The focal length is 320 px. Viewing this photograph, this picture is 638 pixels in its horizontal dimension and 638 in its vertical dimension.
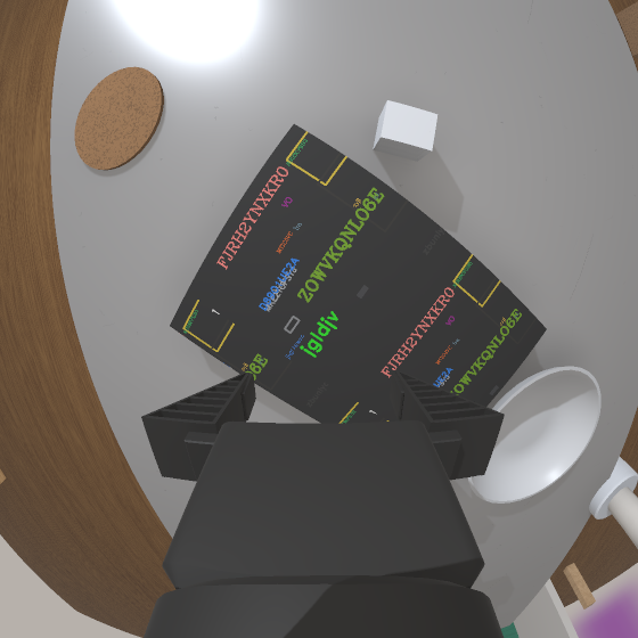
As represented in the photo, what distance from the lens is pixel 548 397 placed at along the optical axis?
0.746 ft

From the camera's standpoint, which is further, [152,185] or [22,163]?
[22,163]

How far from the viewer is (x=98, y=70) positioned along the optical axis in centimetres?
16.2

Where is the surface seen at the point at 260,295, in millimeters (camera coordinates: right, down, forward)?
(-35, -14, 186)

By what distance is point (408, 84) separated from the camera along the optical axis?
17.0 centimetres

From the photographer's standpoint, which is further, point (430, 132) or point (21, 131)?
point (21, 131)

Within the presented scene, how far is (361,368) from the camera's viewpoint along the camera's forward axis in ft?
0.647

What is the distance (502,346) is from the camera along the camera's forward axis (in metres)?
0.192

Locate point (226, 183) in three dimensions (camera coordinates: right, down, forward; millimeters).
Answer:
(-62, -90, 193)

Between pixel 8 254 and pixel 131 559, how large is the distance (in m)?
2.069

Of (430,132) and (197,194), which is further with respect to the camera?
(197,194)

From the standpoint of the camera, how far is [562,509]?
0.281 metres

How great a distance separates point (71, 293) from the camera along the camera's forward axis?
0.215 m

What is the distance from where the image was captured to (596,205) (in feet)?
0.605

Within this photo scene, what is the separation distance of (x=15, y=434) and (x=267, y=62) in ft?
7.640

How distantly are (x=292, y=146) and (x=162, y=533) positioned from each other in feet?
6.489

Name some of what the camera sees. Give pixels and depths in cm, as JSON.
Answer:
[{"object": "book", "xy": [349, 293], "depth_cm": 18.5}, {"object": "bowl", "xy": [540, 433], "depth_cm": 23.8}, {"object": "coaster", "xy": [119, 117], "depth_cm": 17.3}, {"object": "block", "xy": [405, 131], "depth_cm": 15.3}]

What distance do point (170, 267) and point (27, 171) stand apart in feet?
4.708
